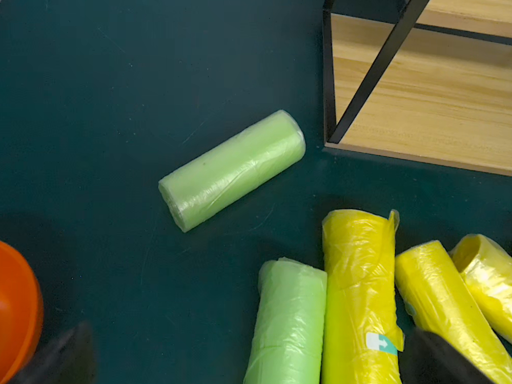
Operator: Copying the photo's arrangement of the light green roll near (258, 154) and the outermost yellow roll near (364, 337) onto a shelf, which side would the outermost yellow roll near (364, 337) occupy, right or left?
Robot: Right
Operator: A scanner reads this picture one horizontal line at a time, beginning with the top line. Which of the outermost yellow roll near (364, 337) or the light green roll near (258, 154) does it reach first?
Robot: The light green roll
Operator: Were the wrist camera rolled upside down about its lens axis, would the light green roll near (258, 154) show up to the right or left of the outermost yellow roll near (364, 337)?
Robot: Right
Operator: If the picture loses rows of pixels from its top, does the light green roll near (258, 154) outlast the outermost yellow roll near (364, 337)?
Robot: No
